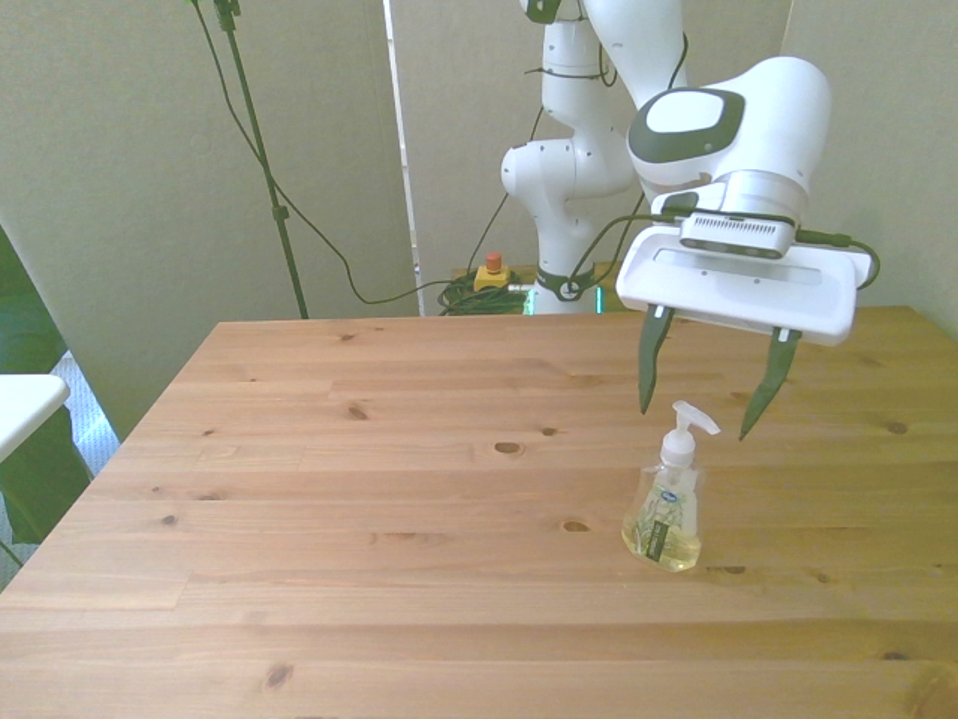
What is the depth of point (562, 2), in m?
0.794
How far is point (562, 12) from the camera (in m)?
0.810
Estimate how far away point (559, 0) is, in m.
0.785
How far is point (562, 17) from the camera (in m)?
0.821
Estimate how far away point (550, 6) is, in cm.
79.7
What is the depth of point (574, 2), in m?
0.795
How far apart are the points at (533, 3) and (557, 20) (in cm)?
4.6
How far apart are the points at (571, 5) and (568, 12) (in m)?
0.013
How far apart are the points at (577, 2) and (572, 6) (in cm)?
0.9
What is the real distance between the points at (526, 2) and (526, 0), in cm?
0.3
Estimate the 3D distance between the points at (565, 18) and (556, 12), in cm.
2.3
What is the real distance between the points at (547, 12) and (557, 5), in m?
0.019
